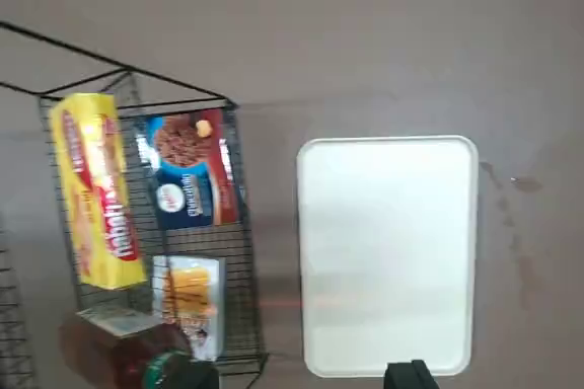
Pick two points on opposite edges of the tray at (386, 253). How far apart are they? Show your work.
Real size ≈ 27.5 cm
Edges: (299, 256), (475, 256)
Apparent size = 475 − 299 = 176 px
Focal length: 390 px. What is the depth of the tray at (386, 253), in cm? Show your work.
Depth = focal length × real size / apparent size = 390 × 27.5 / 176 = 60.9 cm
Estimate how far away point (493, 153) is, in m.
0.589
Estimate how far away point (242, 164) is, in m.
0.599
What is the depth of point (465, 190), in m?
0.598
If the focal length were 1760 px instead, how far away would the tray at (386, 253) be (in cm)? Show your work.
Depth = focal length × real size / apparent size = 1760 × 27.5 / 176 = 275.0 cm
